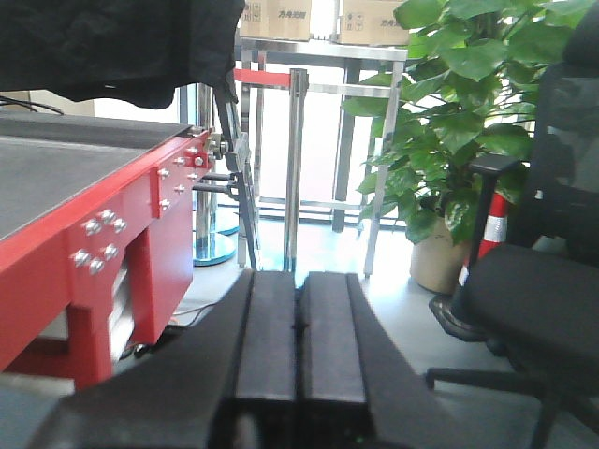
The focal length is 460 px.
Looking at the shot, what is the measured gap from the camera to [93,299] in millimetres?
549

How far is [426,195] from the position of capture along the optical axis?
6.114 feet

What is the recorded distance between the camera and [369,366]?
0.079 metres

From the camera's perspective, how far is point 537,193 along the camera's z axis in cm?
127.6

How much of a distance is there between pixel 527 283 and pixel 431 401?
3.780 feet

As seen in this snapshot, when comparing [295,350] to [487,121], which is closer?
[295,350]

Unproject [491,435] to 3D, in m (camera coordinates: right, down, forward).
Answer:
(0.527, 0.618, 1.204)

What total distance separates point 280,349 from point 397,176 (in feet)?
5.235

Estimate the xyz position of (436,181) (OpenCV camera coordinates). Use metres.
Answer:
(0.556, -0.072, 1.748)

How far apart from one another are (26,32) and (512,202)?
4.403 ft

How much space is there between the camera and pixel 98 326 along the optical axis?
570 mm

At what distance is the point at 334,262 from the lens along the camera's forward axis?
6.933 feet

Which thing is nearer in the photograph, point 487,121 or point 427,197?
point 487,121

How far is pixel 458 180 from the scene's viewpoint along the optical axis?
5.588 feet

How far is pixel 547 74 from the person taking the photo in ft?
4.162

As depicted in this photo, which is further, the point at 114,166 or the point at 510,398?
the point at 510,398

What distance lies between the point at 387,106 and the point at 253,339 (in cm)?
179.4

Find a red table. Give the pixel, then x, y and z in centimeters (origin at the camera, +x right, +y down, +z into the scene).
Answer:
[85, 200], at (-24.5, 0.1, 55.3)
